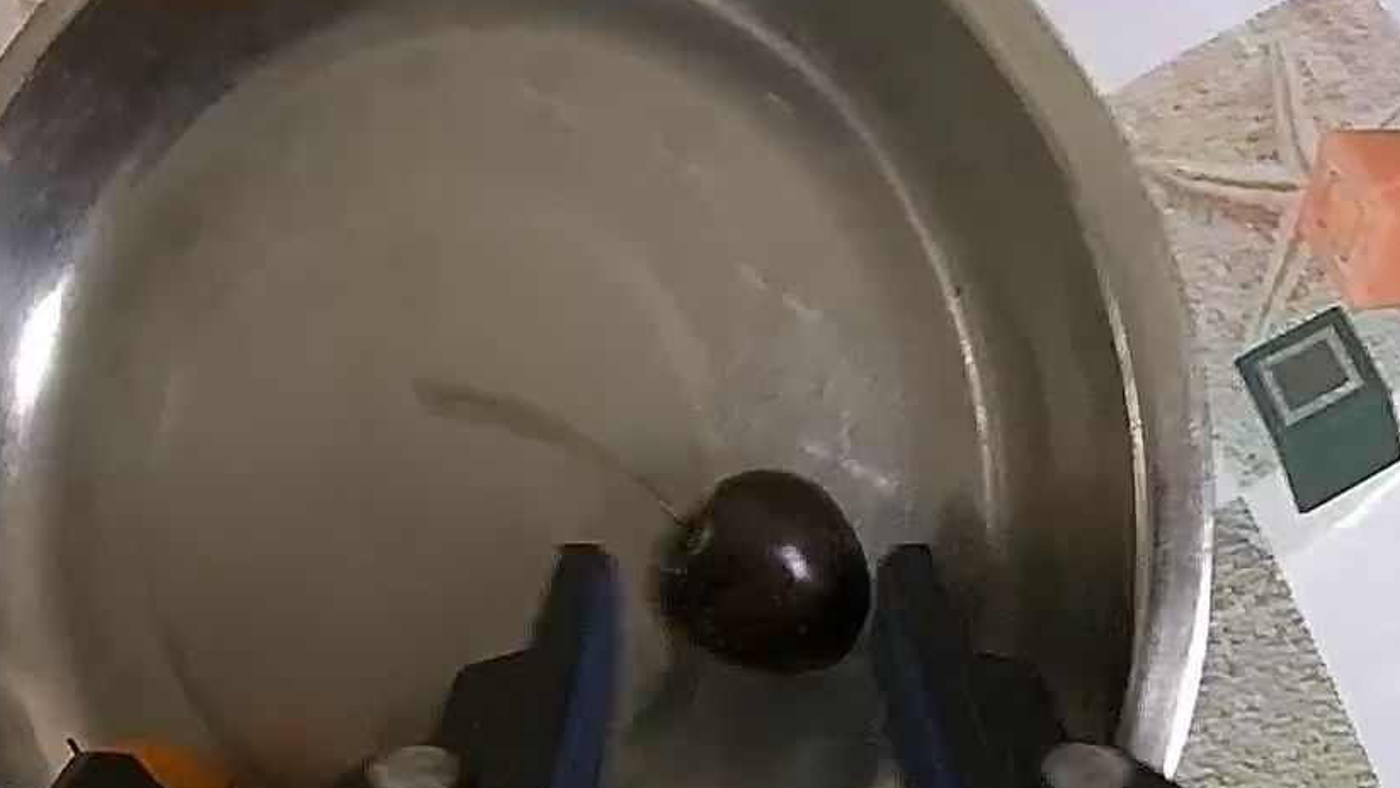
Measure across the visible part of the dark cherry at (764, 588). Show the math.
Real span ~ 2.4 cm
Edges: (728, 661), (816, 485)
Span in pixels = sqrt((816 - 728)**2 + (661 - 485)**2) = 197 px
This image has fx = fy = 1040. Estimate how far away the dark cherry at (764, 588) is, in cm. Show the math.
Depth = focal length * real span / span in pixels = 1040 * 2.4 / 197 = 12.7 cm
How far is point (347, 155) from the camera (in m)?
0.179
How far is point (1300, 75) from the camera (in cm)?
14.4
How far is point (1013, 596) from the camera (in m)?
0.130
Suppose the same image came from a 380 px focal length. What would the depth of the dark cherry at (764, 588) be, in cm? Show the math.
Depth = focal length * real span / span in pixels = 380 * 2.4 / 197 = 4.6 cm
